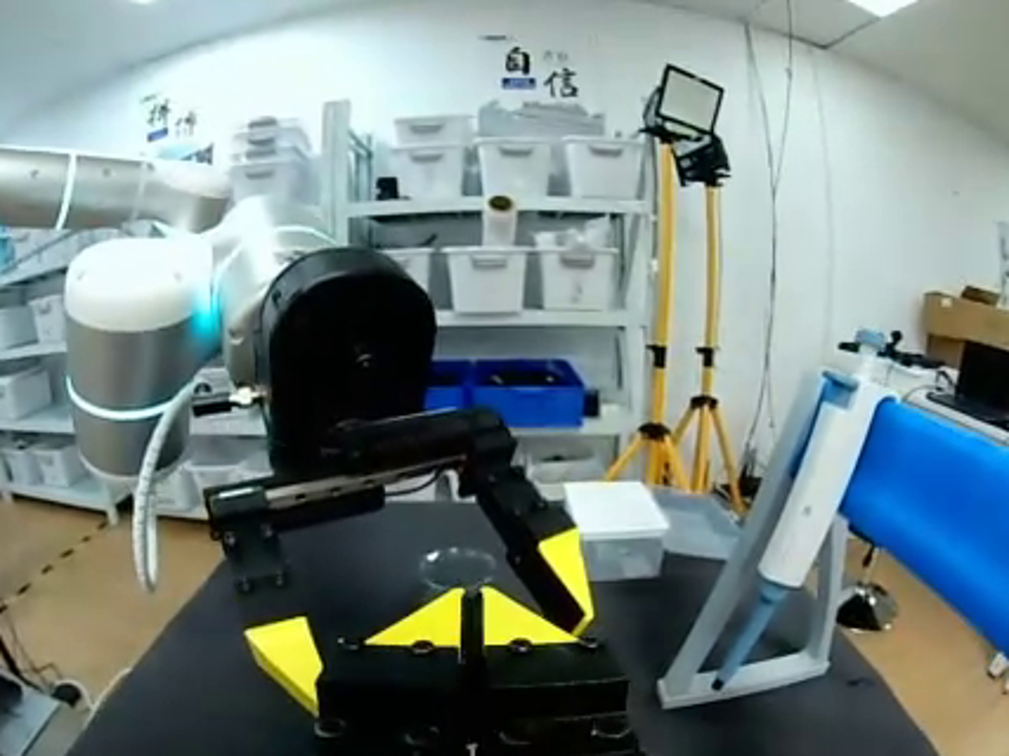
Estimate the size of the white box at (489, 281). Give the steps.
Real size: about 24.4 cm
Edges: (452, 281), (523, 281)
Size in the image = 523 - 452 = 71 px
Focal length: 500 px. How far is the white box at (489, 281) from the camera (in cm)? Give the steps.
Distance = focal length * real size / size in the image = 500 * 24.4 / 71 = 171.8 cm
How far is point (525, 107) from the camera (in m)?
2.015
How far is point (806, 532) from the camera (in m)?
0.218
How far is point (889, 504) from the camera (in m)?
0.181
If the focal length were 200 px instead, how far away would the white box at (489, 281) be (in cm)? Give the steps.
Distance = focal length * real size / size in the image = 200 * 24.4 / 71 = 68.7 cm
